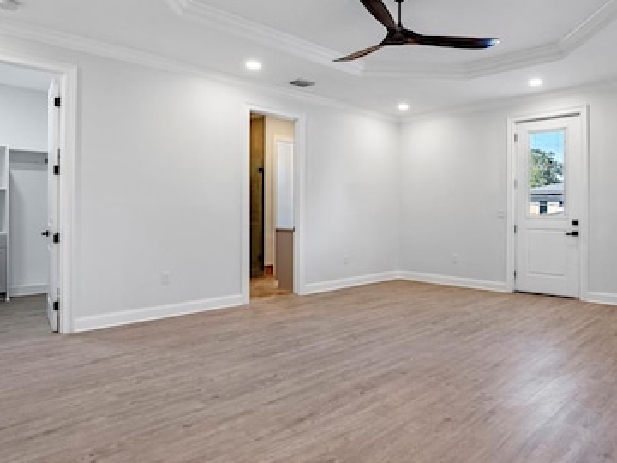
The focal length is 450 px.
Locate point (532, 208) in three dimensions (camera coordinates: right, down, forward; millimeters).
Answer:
(3013, -310, 5610)

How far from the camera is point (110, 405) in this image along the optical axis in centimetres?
291

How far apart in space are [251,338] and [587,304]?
150 inches

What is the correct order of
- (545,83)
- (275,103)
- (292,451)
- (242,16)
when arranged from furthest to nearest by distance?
(275,103)
(545,83)
(242,16)
(292,451)

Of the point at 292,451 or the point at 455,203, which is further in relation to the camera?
the point at 455,203

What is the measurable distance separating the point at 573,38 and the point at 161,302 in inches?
195

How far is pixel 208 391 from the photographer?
301 cm

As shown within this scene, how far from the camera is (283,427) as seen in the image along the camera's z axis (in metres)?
2.43

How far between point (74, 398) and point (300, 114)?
4.25 meters

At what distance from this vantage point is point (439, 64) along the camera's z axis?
5.07 metres

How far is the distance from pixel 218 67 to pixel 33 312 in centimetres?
341

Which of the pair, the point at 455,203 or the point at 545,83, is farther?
the point at 455,203

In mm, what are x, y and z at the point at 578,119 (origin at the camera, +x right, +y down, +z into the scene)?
(3382, -1411, 5087)

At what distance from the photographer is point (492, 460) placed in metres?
1.92

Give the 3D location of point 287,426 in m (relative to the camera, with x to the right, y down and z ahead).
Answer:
(-0.08, 1.00, 2.45)

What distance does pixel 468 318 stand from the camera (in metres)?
4.54

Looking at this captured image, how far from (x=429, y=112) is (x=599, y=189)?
9.38 ft

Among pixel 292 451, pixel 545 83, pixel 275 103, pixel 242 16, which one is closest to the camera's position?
pixel 292 451

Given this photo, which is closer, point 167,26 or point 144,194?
point 167,26

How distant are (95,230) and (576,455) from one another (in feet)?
14.5

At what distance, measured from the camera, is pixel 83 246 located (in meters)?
4.73

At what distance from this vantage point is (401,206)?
7401 millimetres

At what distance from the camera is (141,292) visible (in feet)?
16.6
